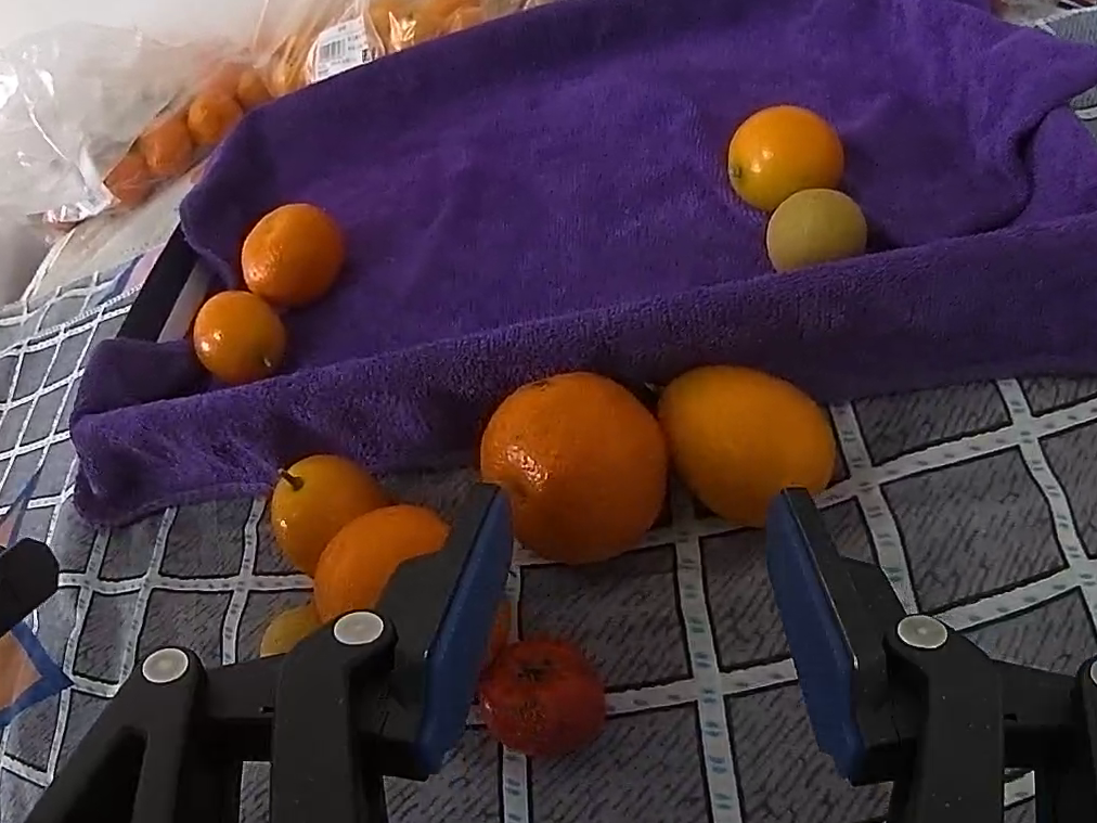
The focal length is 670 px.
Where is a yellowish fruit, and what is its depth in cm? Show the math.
Position in the image: (817, 232)
Edges: (765, 238), (862, 215)
Size in pixels = sqrt((862 - 765)^2 + (238 - 215)^2) = 100 px
True size ≈ 2.6 cm
Depth = focal length * true size / size in pixels = 670 * 2.6 / 100 = 17.4 cm
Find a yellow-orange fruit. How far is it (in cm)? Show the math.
Position in the image: (747, 447)
Edges: (679, 476), (809, 397)
Size in pixels = sqrt((809 - 679)^2 + (476 - 397)^2) = 152 px
True size ≈ 3.2 cm
Depth = focal length * true size / size in pixels = 670 * 3.2 / 152 = 14.1 cm
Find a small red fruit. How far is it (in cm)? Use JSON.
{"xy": [541, 696], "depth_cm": 11.0}
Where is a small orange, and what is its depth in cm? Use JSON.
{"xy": [785, 156], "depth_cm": 18.2}
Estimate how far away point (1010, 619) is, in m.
0.11
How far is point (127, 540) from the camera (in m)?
0.18
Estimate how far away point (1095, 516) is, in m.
0.12
